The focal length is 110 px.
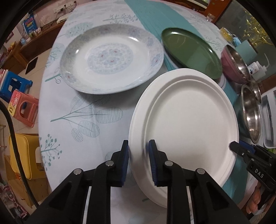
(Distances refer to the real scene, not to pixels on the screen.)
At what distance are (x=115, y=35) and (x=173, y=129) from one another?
197mm

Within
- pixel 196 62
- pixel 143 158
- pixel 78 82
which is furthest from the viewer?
pixel 196 62

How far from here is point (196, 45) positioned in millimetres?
180

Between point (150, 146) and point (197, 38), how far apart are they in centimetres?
27.7

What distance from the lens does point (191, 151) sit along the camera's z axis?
118mm

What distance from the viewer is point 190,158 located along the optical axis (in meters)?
0.117

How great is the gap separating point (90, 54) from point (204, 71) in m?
0.207

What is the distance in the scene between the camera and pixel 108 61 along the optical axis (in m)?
0.142

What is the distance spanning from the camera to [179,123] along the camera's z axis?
0.125 m

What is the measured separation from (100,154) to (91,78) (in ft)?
0.331

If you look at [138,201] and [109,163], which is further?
[138,201]

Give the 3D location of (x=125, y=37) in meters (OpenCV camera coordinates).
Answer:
(-0.024, -0.152, 0.160)

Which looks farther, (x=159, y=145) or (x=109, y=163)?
(x=159, y=145)

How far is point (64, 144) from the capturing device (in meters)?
0.108

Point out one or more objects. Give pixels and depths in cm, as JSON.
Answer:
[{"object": "worktop", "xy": [85, 120], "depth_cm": 11.9}, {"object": "green plate", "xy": [191, 51], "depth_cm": 17.1}, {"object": "large white moulded-fibre plate", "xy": [187, 124], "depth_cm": 12.5}, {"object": "blue-patterned ceramic plate", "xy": [112, 58], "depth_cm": 14.4}]

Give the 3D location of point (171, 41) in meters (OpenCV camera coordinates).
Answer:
(0.070, -0.156, 0.172)

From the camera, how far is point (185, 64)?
0.150 m

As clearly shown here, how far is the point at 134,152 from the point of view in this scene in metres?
0.101
